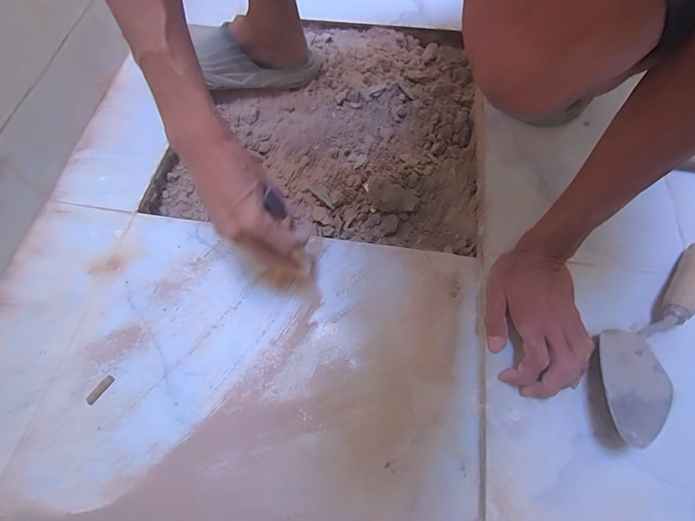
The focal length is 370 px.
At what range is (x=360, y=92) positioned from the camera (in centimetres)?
68.5

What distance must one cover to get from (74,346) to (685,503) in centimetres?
68.2

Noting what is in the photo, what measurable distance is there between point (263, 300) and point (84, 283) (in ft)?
0.80

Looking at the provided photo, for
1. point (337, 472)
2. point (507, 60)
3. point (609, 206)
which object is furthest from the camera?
point (337, 472)

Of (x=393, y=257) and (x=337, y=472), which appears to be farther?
(x=393, y=257)

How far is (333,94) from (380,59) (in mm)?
132

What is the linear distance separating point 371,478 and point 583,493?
0.681 feet

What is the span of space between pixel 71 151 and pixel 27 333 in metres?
0.30

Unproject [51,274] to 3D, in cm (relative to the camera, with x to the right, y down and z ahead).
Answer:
(-39.8, 1.9, 49.5)

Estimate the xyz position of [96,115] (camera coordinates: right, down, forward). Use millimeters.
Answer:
(-430, -249, 631)

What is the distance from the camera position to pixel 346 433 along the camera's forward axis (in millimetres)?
407

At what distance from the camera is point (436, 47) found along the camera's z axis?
0.74 meters

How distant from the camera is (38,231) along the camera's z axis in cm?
53.6

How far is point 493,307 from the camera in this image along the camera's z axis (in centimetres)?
42.3

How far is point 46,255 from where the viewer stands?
51.4cm

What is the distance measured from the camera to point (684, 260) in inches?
17.77

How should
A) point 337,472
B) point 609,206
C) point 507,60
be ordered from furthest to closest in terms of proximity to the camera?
point 337,472 → point 609,206 → point 507,60

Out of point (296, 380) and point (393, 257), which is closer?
point (296, 380)

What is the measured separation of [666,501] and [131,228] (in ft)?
2.31

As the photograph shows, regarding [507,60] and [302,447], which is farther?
[302,447]

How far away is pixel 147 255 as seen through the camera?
511 millimetres

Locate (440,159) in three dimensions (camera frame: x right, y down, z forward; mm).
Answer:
(157, -170, 621)

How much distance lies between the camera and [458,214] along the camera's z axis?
0.56 m
